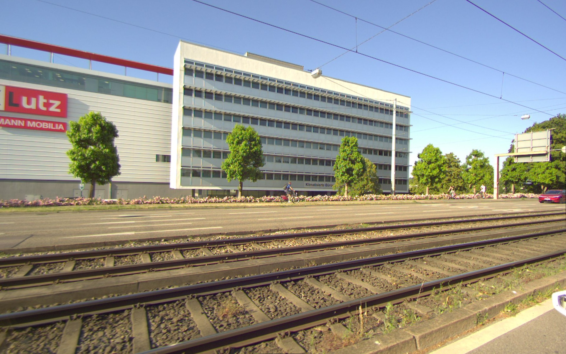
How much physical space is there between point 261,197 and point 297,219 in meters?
14.1

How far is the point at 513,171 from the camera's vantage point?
153ft

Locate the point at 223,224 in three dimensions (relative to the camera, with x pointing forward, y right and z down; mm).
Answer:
(11302, -2425, 1674)

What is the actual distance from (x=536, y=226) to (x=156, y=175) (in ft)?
213

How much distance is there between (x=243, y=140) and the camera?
26142 millimetres

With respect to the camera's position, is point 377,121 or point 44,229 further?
point 377,121

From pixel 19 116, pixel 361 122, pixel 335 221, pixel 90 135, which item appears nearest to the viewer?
pixel 335 221

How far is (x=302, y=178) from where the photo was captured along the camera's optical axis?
62.2m

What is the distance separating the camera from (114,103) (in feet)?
197

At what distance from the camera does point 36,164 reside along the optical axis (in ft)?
178

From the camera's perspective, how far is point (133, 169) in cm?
6186

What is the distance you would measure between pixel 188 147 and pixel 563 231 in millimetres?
49072

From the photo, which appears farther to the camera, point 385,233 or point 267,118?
point 267,118

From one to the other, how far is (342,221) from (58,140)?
211 feet

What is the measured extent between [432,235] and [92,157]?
24.3 m

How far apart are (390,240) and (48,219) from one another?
13.4 m

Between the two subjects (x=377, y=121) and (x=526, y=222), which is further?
(x=377, y=121)

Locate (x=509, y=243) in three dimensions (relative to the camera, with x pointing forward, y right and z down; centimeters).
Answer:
(841, 650, 180)

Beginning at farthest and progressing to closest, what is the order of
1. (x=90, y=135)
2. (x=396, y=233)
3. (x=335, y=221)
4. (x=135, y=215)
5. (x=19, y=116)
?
(x=19, y=116), (x=90, y=135), (x=135, y=215), (x=335, y=221), (x=396, y=233)

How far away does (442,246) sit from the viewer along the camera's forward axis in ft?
23.8

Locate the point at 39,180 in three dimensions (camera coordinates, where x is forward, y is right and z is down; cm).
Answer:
(5447, -4614, 21)

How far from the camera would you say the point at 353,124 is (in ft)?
226

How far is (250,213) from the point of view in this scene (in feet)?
50.3
